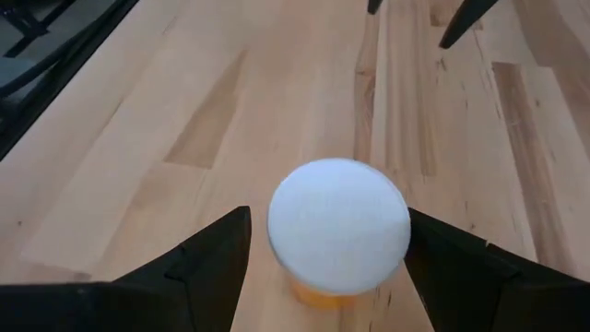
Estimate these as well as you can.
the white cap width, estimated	4 cm.
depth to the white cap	10 cm.
